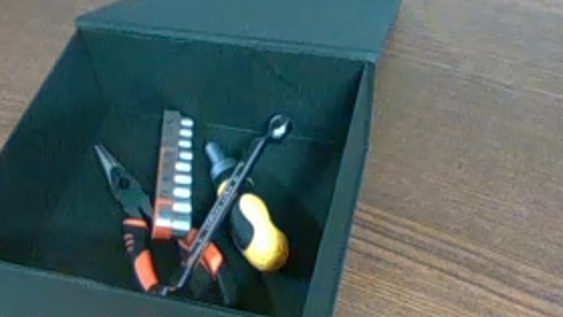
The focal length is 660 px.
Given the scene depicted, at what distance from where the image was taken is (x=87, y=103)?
459 millimetres

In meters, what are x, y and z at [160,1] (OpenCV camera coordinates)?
(-0.091, -0.118, 0.497)

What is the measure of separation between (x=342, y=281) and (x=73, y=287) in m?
0.16

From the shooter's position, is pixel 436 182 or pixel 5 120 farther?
pixel 5 120

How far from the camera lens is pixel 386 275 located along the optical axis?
400 millimetres

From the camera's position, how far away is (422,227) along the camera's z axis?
420 mm

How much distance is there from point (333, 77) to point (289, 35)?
4.0 cm

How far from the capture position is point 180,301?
30.1 cm

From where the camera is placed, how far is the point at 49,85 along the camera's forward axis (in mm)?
413

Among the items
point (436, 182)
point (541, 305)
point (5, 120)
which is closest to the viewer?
point (541, 305)

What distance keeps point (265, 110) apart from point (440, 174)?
127 mm

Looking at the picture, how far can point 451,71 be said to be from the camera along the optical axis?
20.08 inches

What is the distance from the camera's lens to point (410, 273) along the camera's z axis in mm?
399

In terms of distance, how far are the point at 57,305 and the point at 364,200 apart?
0.668 feet

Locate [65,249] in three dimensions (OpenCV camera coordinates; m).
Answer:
(-0.140, 0.059, 0.418)

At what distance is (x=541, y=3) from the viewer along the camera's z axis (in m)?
0.56

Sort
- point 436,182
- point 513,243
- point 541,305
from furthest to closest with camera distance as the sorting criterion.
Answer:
1. point 436,182
2. point 513,243
3. point 541,305

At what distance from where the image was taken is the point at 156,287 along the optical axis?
14.90 inches

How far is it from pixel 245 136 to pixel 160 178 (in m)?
0.08

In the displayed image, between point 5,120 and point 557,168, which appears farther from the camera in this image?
point 5,120

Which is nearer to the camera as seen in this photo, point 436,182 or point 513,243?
point 513,243

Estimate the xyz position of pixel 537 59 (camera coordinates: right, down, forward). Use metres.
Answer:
(0.197, -0.076, 0.514)
